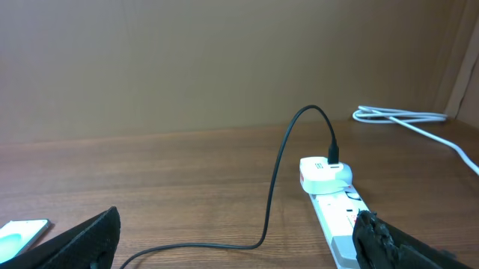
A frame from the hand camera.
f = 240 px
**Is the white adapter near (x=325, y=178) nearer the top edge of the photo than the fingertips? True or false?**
True

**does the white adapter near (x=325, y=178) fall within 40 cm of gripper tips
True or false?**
True

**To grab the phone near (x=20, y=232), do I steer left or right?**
Left

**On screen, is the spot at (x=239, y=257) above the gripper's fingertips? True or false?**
False

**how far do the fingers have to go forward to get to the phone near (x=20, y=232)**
17.6 cm

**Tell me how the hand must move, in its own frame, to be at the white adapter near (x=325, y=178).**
Right: 11.8 cm; down: 12.0 cm; forward: 20.3 cm

